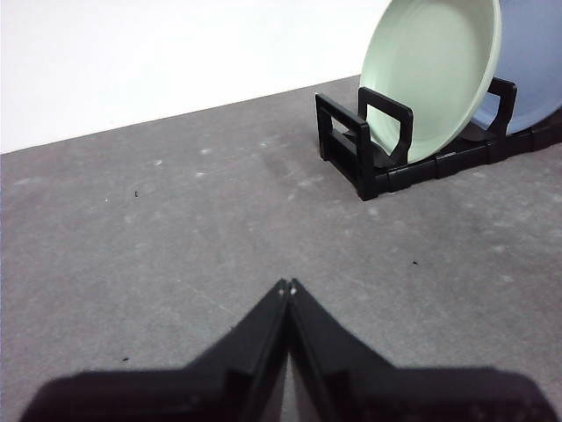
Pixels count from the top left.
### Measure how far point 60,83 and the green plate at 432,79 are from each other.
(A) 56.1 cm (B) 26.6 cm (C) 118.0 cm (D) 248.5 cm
(A)

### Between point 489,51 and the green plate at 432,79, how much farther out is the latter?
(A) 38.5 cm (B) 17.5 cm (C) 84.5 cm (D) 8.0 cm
(D)

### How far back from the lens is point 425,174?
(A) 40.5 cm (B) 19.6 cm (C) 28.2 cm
(A)

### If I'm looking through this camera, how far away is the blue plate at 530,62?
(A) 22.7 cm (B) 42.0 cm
(B)

